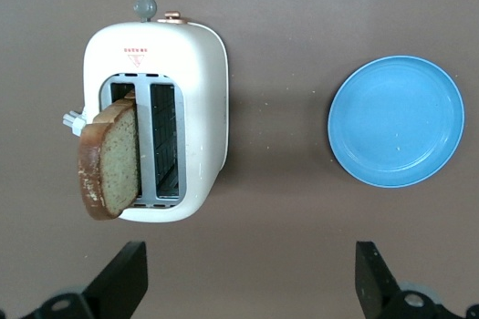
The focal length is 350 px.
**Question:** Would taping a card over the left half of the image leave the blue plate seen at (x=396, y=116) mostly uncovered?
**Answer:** yes

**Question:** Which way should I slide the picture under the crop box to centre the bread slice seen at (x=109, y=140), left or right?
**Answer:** right

